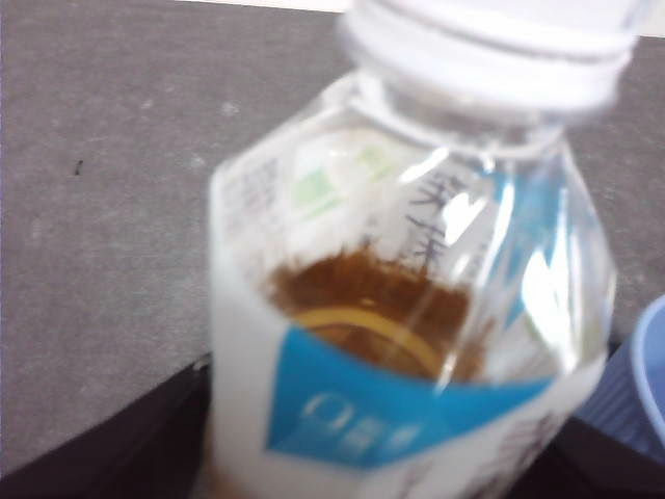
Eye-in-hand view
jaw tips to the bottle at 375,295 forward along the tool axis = 10.1 centimetres.
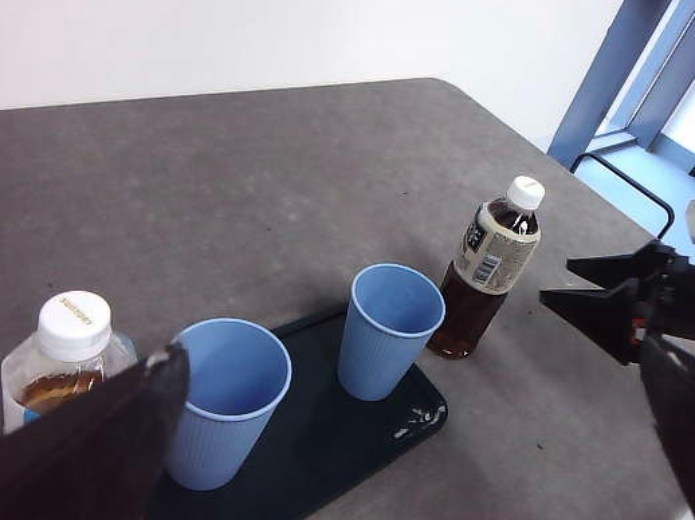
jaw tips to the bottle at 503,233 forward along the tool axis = 40.4 centimetres.
